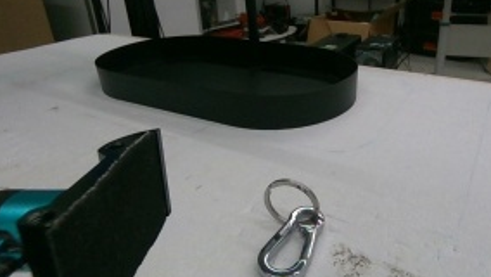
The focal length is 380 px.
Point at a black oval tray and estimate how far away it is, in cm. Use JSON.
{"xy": [246, 83], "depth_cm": 40.9}
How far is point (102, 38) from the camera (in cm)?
64.6
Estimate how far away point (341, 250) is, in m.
0.182
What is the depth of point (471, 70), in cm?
249.6
